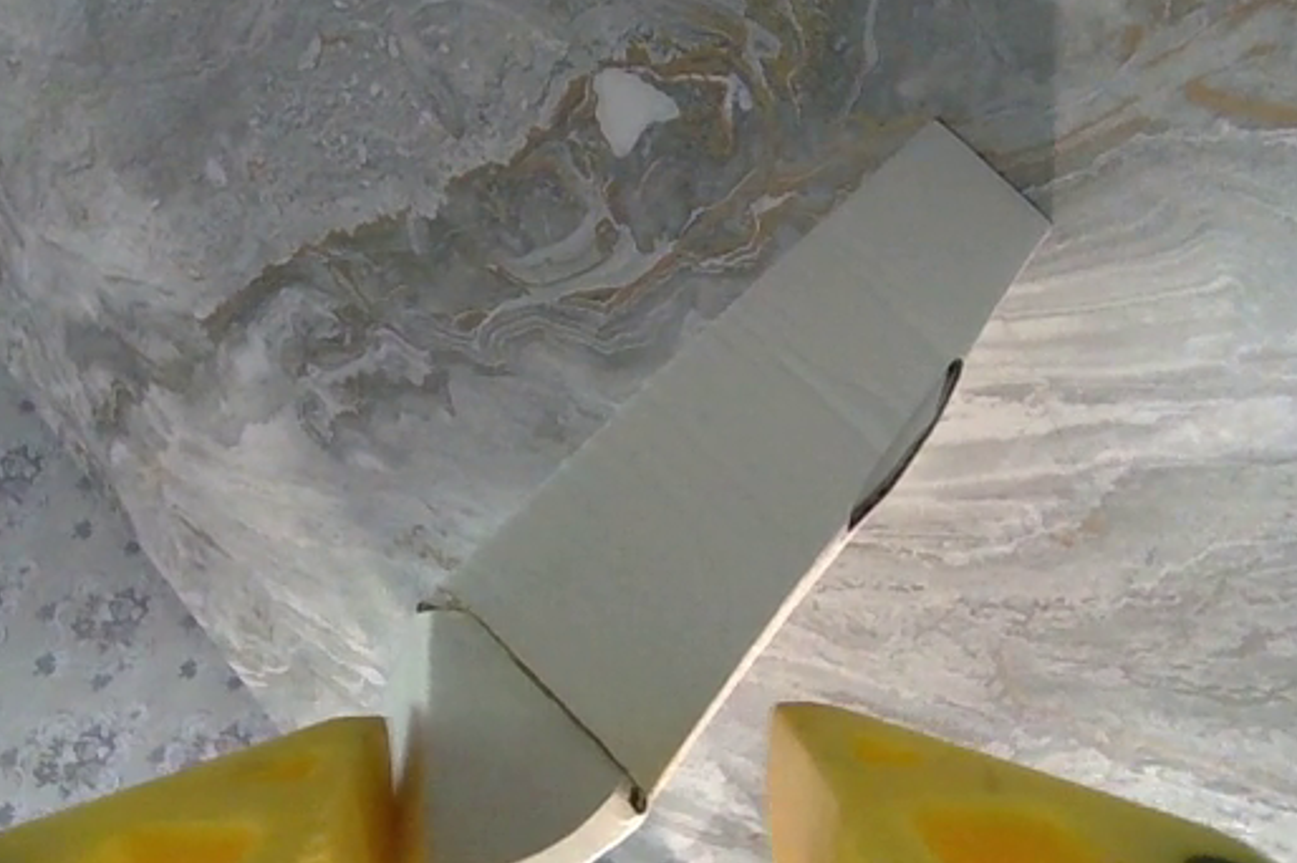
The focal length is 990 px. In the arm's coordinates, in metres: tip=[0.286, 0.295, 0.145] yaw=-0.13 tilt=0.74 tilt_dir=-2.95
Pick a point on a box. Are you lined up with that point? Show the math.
Box: at (763, 463)
Where the gripper would land if lowered straight down: (584, 757)
Error right in the image ≈ -0.006 m (measured in the arm's xy plane; from this camera angle, the point appears right of the landing spot)
Error up in the image ≈ 0.006 m
Image right, in the arm's axes = (cos(yaw), sin(yaw)) = (cos(-0.13), sin(-0.13)) = (0.992, -0.130)
Image up, in the arm's axes = (-sin(yaw), cos(yaw)) = (0.130, 0.992)
Move = error right × image right + error up × image up = -0.006 × (0.992, -0.130) + 0.006 × (0.130, 0.992) = (-0.005, 0.007) m
Goal = tip + move = (0.286, 0.295) + (-0.005, 0.007) = (0.281, 0.302) m
Distance to move = √((-0.005)² + 0.007²) = 0.009 m
Lined up (within 0.02 m)? 0.009 < 0.02, so yes
